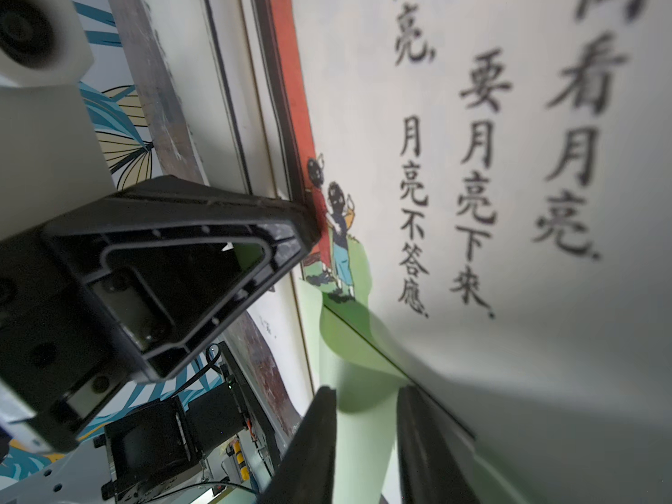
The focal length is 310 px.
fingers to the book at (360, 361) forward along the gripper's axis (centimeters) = 1.1
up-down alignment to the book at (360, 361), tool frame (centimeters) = 0.5 up
